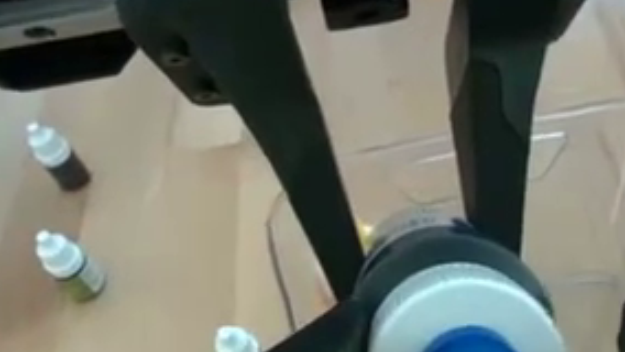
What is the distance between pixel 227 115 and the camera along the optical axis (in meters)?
0.469

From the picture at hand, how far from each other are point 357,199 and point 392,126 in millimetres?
58

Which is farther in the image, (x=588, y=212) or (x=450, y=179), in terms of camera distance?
(x=450, y=179)

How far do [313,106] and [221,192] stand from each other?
291 mm

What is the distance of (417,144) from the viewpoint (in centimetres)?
41.9

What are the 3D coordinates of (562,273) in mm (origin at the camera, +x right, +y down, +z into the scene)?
(125, 49, 343)

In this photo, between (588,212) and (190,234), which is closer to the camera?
(588,212)

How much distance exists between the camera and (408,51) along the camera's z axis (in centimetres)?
47.5

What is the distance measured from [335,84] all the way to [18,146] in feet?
0.687

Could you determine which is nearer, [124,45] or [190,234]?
[124,45]

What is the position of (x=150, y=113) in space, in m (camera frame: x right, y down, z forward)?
(-0.103, -0.040, 0.485)

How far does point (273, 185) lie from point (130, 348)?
0.118 m

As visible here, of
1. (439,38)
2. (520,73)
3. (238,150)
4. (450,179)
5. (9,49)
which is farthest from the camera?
(439,38)

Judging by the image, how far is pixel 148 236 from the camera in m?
0.416

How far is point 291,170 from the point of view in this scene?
0.141 meters

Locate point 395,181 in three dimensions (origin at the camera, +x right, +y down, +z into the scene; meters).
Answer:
(0.048, 0.003, 0.405)

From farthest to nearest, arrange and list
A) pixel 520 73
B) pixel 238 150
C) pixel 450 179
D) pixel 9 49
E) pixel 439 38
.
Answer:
pixel 439 38
pixel 238 150
pixel 450 179
pixel 9 49
pixel 520 73

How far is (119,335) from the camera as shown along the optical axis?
0.376 metres

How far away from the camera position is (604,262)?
342mm

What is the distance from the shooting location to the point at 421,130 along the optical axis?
1.396ft

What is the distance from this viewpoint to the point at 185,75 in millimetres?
163

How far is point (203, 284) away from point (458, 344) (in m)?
0.309

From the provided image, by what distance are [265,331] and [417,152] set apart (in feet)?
0.448
